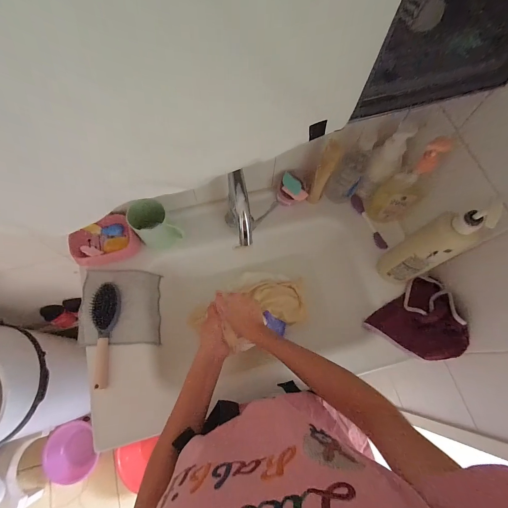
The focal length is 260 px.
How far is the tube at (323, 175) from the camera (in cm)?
61.0
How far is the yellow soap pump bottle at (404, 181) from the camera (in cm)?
57.2
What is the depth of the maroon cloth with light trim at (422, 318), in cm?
57.8
